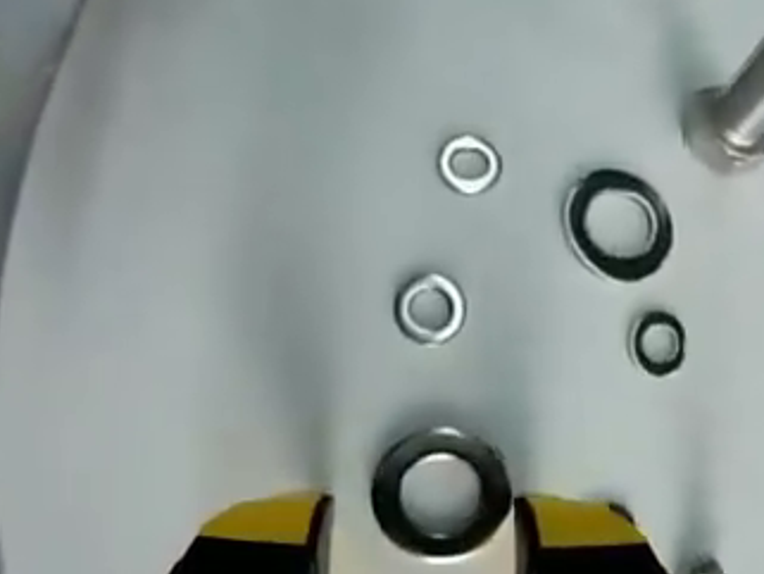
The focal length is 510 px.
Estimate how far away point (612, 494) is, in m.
0.116
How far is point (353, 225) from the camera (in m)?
0.140
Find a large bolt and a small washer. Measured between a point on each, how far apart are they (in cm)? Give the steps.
Large bolt: pixel (727, 120), depth ≈ 12.8 cm
Small washer: pixel (462, 144), depth ≈ 14.5 cm
Difference across the image ≈ 8.4 cm
Depth difference = 14.5 − 12.8 = 1.7 cm
Straight-line distance = √(difference across the image² + depth difference²) = √(8.4² + 1.7²) = 8.6 cm
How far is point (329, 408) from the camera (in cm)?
12.7
